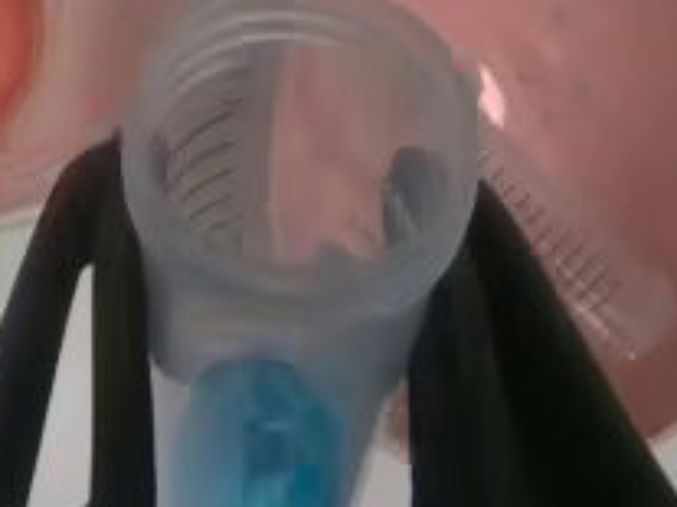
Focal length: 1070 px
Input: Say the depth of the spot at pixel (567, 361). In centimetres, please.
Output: Roughly 9.5 centimetres.
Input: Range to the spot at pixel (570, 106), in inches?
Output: Its depth is about 12.4 inches.
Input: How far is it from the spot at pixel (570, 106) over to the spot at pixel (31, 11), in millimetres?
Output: 155 millimetres or so.
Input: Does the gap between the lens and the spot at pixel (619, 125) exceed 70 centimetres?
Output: no
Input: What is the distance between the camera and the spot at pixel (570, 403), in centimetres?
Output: Roughly 9.2 centimetres from the viewpoint.
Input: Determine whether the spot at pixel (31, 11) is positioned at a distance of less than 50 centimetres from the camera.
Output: yes
